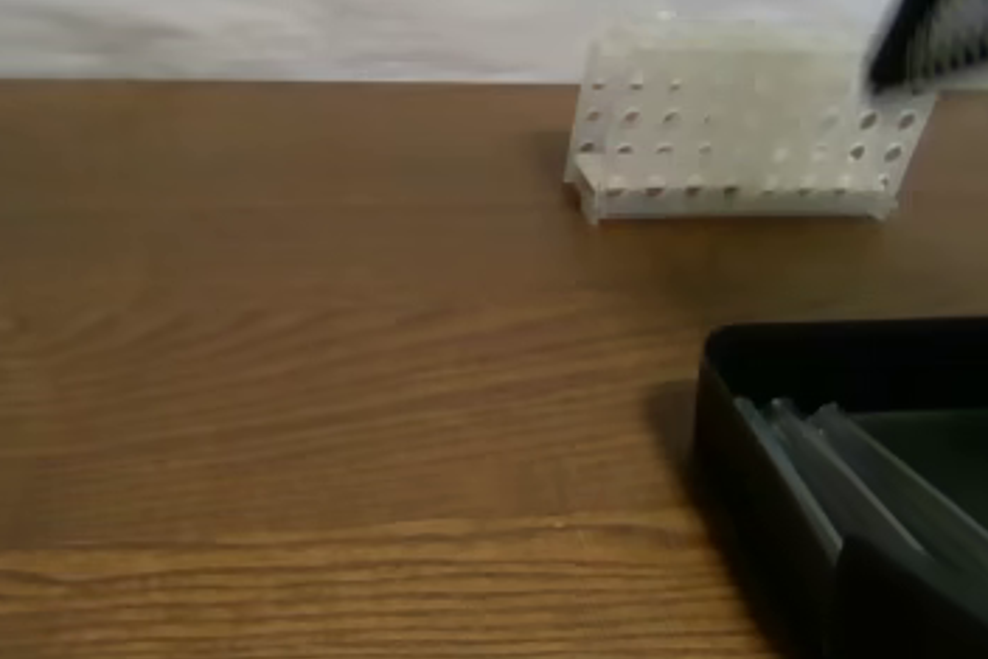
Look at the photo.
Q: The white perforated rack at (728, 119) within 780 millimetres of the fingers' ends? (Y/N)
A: Y
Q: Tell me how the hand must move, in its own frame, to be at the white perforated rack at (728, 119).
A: 165 millimetres right; 69 millimetres down; 373 millimetres forward
